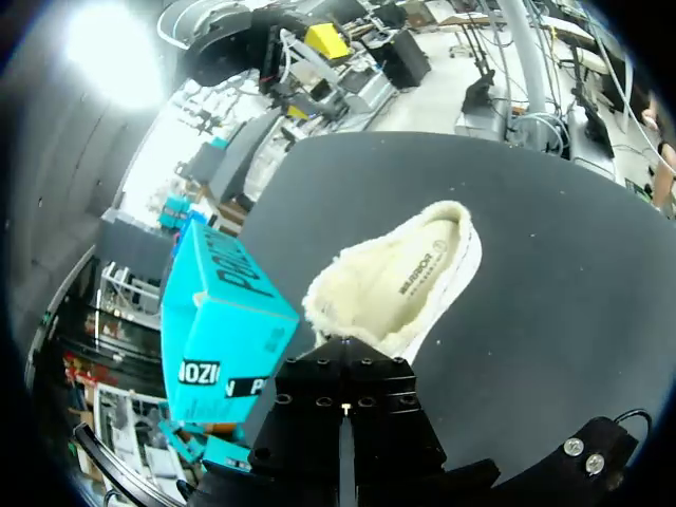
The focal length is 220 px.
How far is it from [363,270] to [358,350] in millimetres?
99

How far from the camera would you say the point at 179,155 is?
3.108 m

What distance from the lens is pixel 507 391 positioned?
0.461 feet

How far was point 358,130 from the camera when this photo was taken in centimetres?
163.4

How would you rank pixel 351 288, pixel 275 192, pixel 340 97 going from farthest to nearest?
pixel 340 97
pixel 275 192
pixel 351 288

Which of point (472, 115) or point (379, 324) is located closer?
point (379, 324)

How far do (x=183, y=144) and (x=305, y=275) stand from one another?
15.267 feet

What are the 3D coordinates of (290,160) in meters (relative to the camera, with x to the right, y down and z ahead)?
(-0.155, -0.290, 0.594)

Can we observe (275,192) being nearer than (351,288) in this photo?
No

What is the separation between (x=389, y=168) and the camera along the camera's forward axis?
33.7cm

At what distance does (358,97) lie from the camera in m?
1.507

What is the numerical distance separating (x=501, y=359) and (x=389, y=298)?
130 mm

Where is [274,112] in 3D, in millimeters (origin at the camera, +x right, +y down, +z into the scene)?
(-448, -941, 1155)

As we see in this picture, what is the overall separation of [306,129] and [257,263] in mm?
2461

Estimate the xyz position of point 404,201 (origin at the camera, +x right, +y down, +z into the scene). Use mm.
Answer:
(83, -81, 296)

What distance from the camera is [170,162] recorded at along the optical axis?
3.057 meters

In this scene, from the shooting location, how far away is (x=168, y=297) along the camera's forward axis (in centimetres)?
50.1

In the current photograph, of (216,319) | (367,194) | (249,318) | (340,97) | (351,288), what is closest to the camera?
(351,288)

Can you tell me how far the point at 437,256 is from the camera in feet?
0.668

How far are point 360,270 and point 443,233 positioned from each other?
95 mm

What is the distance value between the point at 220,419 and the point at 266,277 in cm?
31.3

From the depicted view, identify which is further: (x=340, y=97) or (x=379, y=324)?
(x=340, y=97)

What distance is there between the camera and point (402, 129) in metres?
1.436
